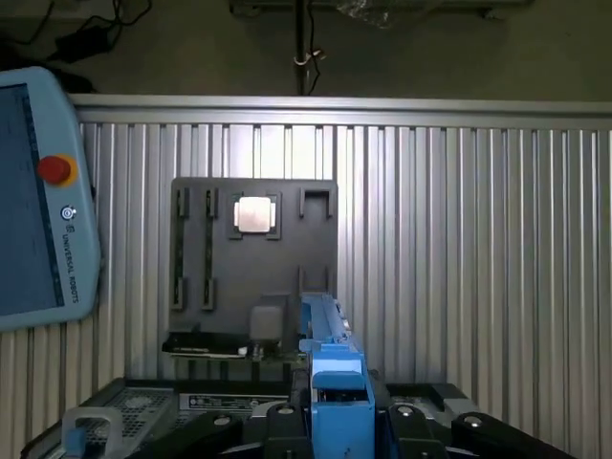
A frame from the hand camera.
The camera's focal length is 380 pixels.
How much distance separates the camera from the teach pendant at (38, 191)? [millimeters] 431 mm
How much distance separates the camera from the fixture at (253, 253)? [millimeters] 461 mm
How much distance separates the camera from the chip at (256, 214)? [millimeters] 450 mm
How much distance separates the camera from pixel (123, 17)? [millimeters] 1314 mm
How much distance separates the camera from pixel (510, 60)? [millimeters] 1345 mm
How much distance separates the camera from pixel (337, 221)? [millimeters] 469 mm
